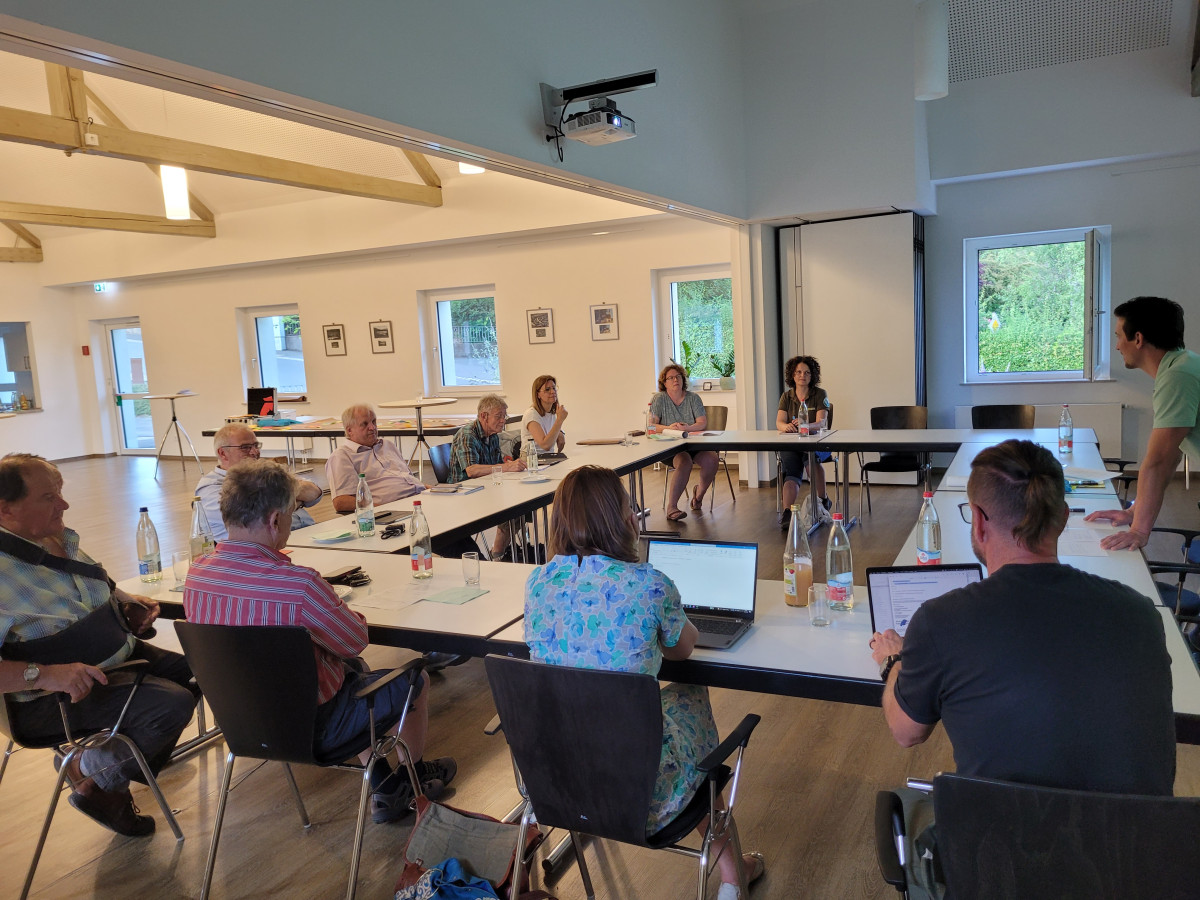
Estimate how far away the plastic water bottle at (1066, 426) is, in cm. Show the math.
Edge pixels: (1066, 403), (1065, 453)
Real size ~ 26.4 cm
Size in pixels = sqrt((1066 - 1065)**2 + (453 - 403)**2) = 50 px
Focal length ~ 850 px
Distance from the camera = focal length * real size / size in pixels = 850 * 26.4 / 50 = 448.8 cm
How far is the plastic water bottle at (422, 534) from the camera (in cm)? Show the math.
Edge pixels: (416, 499), (423, 579)
Real size ~ 27.0 cm
Size in pixels = sqrt((423 - 416)**2 + (579 - 499)**2) = 80 px
Distance from the camera = focal length * real size / size in pixels = 850 * 27.0 / 80 = 286.9 cm
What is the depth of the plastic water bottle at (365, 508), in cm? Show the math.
Edge pixels: (361, 472), (366, 537)
Real size ~ 26.9 cm
Size in pixels = sqrt((366 - 361)**2 + (537 - 472)**2) = 65 px
Distance from the camera = focal length * real size / size in pixels = 850 * 26.9 / 65 = 351.8 cm
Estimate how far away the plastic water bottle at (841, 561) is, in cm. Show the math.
Edge pixels: (837, 511), (840, 610)
Real size ~ 26.7 cm
Size in pixels = sqrt((840 - 837)**2 + (610 - 511)**2) = 99 px
Distance from the camera = focal length * real size / size in pixels = 850 * 26.7 / 99 = 229.2 cm
